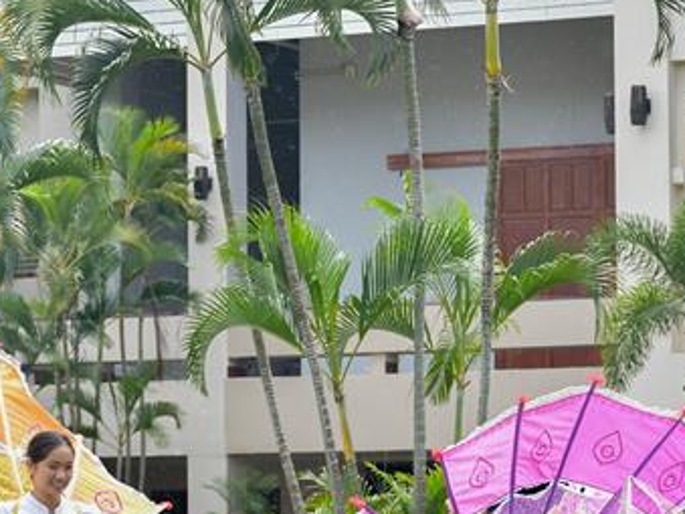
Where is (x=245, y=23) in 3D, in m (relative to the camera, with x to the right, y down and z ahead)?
(-0.65, -1.57, 16.88)

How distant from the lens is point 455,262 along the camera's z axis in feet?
57.6

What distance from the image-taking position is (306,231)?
17773mm

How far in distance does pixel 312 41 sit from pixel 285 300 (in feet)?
65.3

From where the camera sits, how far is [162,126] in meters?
32.6

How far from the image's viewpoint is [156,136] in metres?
32.6

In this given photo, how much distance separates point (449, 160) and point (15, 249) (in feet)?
22.1

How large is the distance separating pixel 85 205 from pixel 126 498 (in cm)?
2064

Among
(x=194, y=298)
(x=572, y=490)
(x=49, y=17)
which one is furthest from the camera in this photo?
(x=194, y=298)

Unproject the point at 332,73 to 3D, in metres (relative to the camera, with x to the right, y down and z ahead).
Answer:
(-0.15, -2.75, 37.73)

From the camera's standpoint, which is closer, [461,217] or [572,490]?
[572,490]

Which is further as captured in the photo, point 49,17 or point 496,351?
point 496,351

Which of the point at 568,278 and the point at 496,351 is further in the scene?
the point at 496,351

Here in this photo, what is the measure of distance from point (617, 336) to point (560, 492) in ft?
55.3

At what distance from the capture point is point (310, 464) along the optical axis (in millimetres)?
38465

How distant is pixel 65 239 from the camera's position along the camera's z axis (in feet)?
109

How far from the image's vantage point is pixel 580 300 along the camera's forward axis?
113 feet

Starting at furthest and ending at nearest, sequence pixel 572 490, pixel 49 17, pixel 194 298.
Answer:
pixel 194 298 → pixel 49 17 → pixel 572 490

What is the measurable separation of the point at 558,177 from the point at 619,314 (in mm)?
8298

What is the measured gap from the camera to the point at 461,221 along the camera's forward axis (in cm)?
1797

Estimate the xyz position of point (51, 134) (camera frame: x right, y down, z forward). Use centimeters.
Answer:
(-421, -177, 3631)

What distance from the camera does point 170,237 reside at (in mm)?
36596

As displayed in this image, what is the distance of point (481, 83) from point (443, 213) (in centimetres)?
1898
